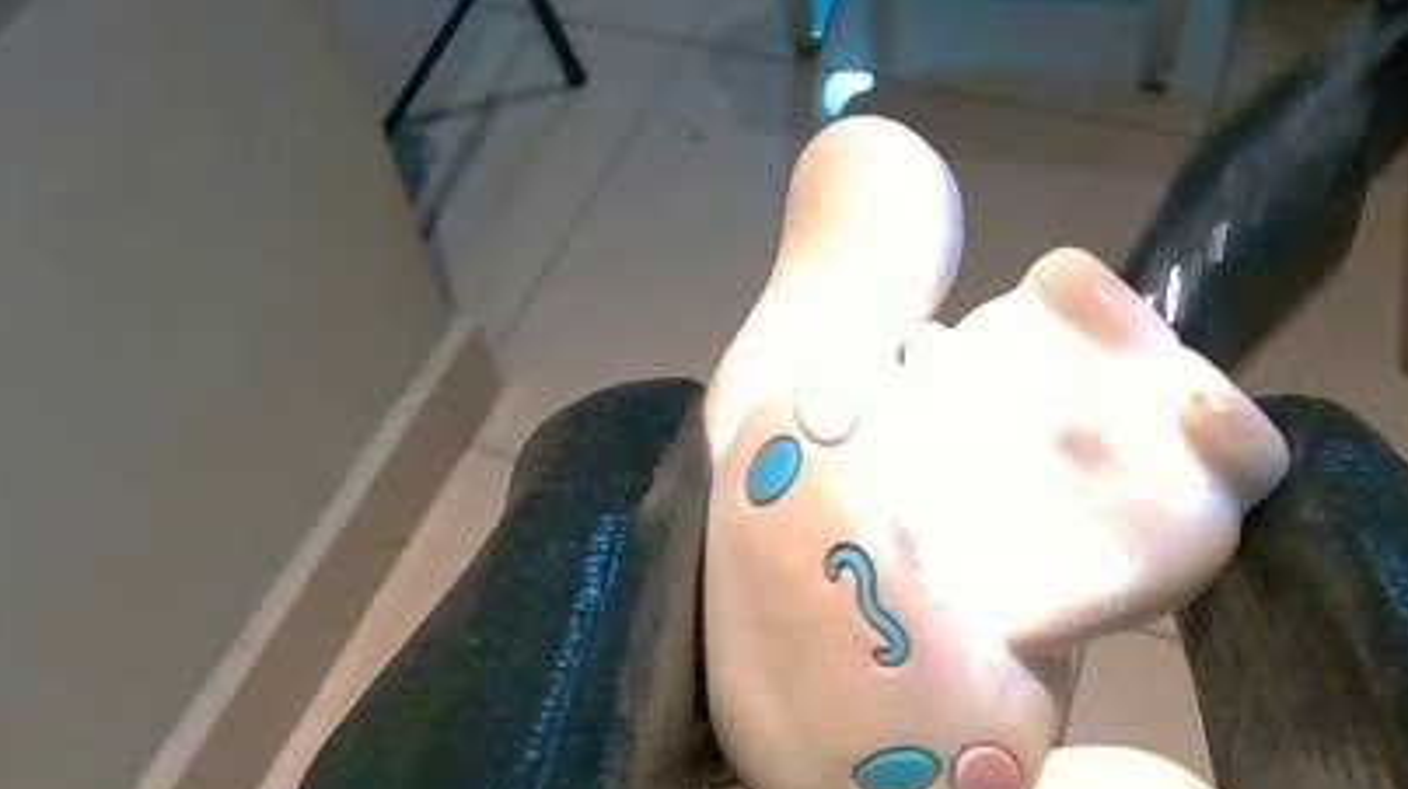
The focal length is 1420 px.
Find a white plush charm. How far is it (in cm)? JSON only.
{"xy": [948, 504], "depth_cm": 8.2}
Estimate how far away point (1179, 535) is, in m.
0.084
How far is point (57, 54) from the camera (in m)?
0.673
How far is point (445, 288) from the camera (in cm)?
117.7
